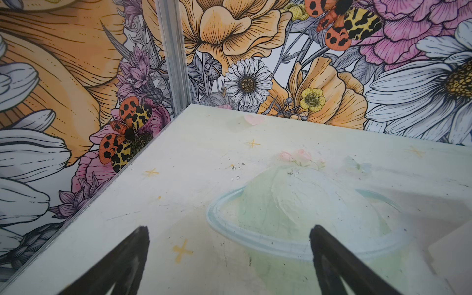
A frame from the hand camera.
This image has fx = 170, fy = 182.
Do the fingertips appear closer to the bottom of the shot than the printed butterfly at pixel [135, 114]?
Yes.
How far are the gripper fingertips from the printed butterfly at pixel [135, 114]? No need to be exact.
Around 339 millimetres.
